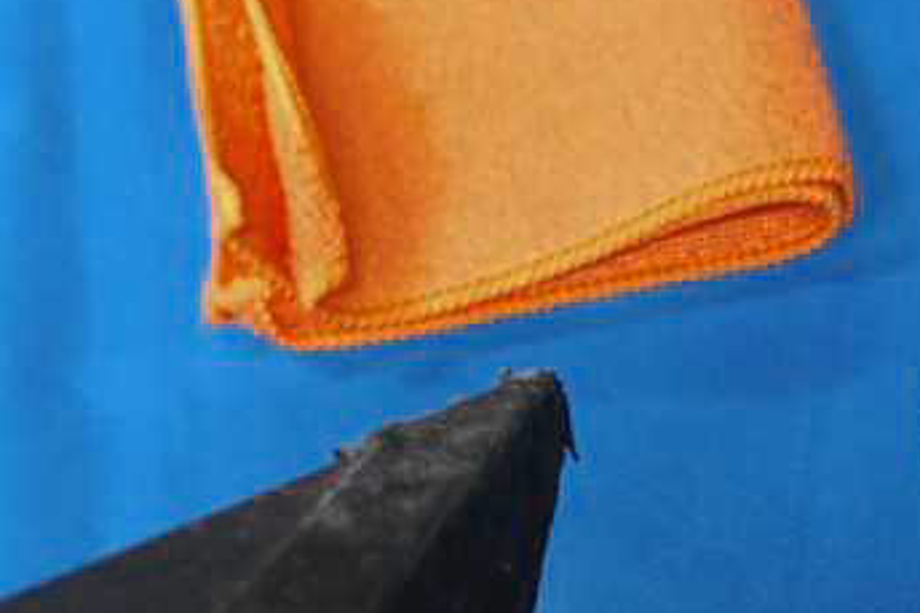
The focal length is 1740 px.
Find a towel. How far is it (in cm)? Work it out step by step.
Pixel: (506, 70)
Edge pixels: (194, 96), (804, 13)
Span in pixels = √((804 - 194)² + (96 - 13)²) = 616 px
Physical span ≈ 13.2 cm
Depth = focal length × physical span / span in pixels = 1740 × 13.2 / 616 = 37.3 cm
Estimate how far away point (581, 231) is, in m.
0.355
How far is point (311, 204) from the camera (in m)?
0.345
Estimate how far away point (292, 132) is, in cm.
35.3
